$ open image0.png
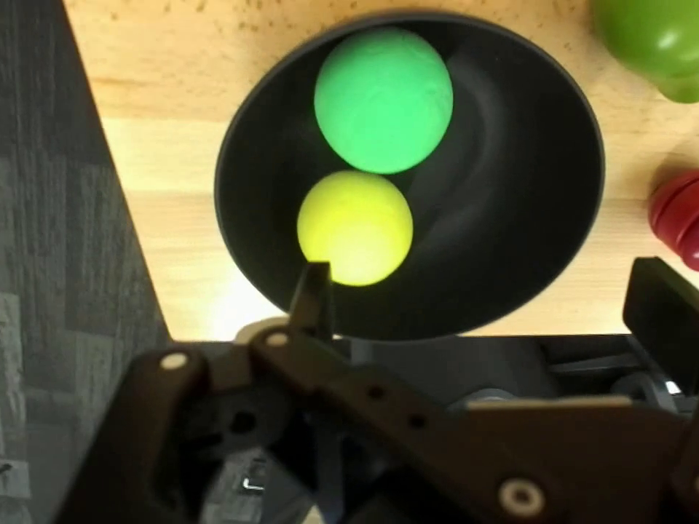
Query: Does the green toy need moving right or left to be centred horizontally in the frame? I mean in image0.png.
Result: left
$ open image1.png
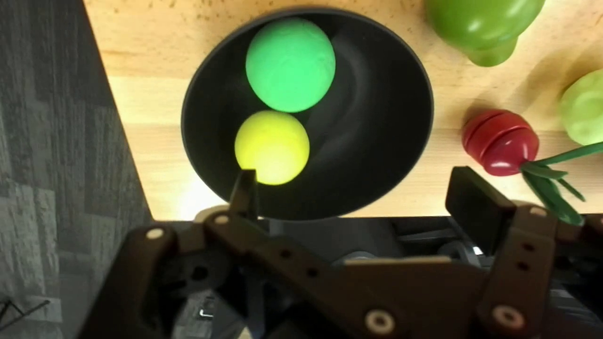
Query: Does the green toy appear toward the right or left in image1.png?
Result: right
